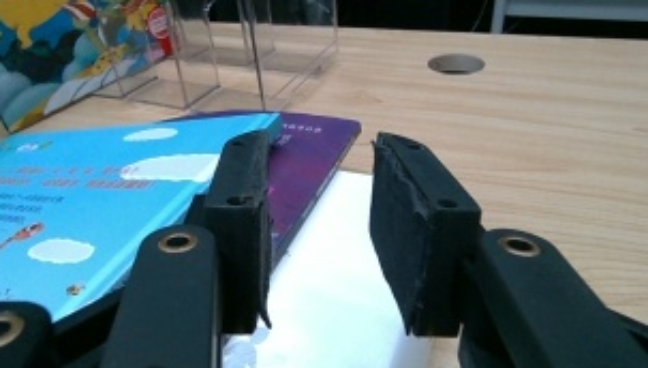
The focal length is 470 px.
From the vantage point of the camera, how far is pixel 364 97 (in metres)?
0.392

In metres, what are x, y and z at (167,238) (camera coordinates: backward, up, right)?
(-0.072, -0.009, -0.025)

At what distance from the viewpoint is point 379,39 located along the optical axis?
502 mm

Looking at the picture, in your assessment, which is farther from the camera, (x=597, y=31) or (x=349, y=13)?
(x=349, y=13)

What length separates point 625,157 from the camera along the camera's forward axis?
11.86 inches

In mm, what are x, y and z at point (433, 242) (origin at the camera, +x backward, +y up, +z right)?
(-78, -9, 18)

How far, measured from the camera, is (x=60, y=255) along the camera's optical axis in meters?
0.177

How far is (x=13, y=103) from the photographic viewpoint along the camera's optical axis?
0.382 metres

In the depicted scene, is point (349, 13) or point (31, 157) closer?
point (31, 157)

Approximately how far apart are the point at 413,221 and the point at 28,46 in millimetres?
426

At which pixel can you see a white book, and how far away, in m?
(334, 307), 0.174 m

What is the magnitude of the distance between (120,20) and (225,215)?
0.408 metres

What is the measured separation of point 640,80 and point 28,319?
0.443 m

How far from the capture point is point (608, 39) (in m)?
0.451

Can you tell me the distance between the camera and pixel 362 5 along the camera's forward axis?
2.020 m

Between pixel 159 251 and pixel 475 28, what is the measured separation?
76.60 inches

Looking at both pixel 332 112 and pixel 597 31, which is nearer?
pixel 332 112

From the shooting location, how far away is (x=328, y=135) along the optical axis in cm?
25.6
